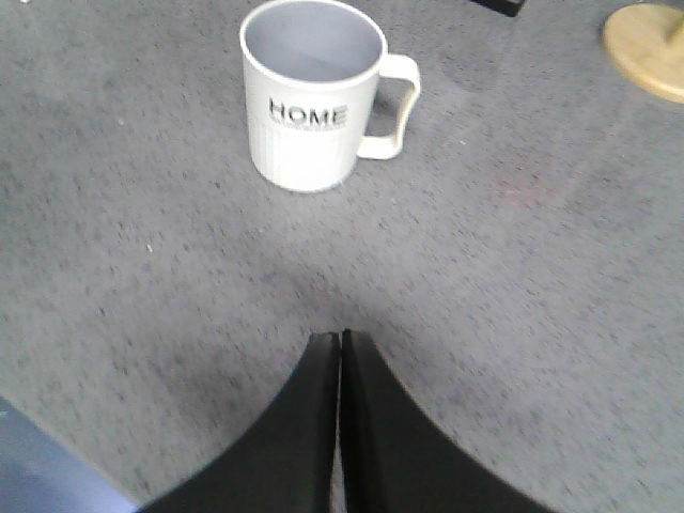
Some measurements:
Which is further into the scene, point column 268, row 494 or point column 392, row 125? Tell me briefly. Point column 392, row 125 is further.
what depth is point column 214, row 238 at
(Unit: inches) Tell me briefly. 13.1 inches or so.
What's the difference between how far point column 207, row 250 is and how far point column 226, row 461 is from the camera? (Unit: inches) Tell me briefly. Point column 207, row 250 is farther by 10.2 inches.
